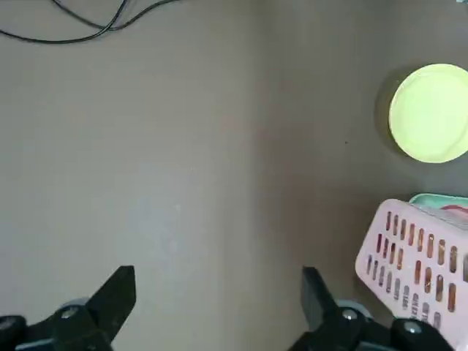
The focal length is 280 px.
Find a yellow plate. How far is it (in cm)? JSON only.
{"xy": [428, 122], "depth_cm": 54.8}
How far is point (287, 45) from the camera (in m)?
0.535
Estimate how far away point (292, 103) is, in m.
0.545
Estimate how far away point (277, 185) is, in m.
0.559
